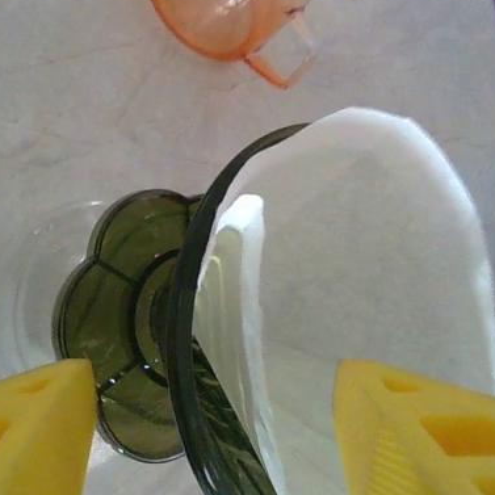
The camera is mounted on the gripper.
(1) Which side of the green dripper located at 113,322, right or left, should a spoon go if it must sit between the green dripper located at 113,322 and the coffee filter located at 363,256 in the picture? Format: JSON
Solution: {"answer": "right"}
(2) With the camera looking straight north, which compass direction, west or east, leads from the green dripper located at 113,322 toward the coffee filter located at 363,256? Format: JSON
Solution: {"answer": "east"}
